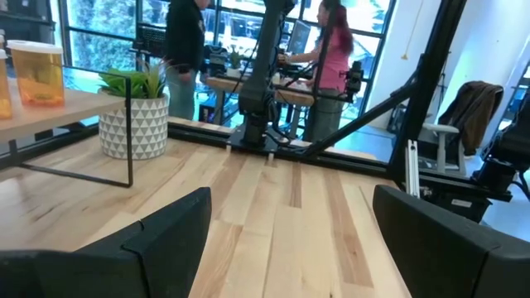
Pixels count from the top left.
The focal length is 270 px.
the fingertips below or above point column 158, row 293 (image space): above
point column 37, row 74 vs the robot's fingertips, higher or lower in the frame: higher
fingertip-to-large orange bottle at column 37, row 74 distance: 32.8 centimeters
